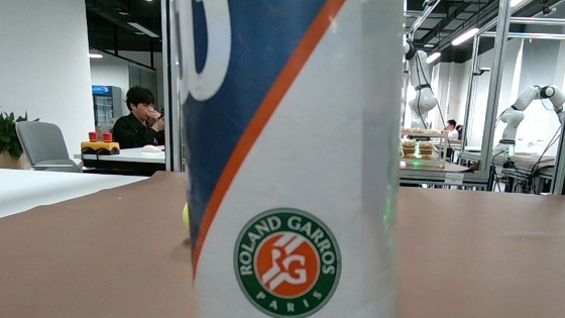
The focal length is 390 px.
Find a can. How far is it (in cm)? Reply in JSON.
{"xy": [292, 51], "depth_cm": 9.5}
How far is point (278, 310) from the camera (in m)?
0.11
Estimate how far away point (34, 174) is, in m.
1.08
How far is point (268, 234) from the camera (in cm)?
10.3
